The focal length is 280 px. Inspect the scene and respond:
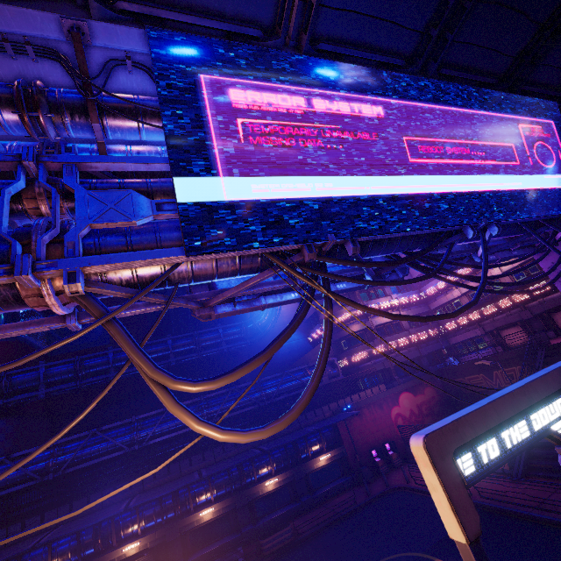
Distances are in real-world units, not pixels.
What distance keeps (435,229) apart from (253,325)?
83.8 feet

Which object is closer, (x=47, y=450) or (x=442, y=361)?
(x=47, y=450)

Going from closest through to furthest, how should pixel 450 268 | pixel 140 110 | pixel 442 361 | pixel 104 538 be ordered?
pixel 140 110, pixel 450 268, pixel 104 538, pixel 442 361

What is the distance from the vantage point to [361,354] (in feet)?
102

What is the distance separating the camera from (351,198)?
241 inches

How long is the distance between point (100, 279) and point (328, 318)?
440 cm

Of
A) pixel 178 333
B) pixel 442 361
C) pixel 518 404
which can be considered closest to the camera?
pixel 518 404

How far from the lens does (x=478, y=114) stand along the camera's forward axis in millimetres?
8508

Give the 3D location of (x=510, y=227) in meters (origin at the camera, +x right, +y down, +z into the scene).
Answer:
(7.91, -1.82, 9.65)

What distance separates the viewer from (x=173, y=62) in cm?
517

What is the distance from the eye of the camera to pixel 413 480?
21156 mm

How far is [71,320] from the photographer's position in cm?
541

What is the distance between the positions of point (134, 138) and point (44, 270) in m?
3.80

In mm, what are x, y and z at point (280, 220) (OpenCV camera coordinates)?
(8, -1155, 5395)

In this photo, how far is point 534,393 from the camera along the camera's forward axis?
4062 millimetres

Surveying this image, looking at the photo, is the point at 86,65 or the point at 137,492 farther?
the point at 137,492

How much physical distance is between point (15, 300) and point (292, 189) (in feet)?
16.8

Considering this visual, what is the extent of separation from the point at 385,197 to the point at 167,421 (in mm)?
23326

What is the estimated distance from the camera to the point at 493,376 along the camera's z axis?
2620 centimetres

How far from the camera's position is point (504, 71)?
9.47 metres

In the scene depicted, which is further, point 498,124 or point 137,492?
point 137,492

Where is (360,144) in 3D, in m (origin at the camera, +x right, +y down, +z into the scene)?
(1.86, -3.17, 6.52)

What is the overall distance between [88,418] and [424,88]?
127ft
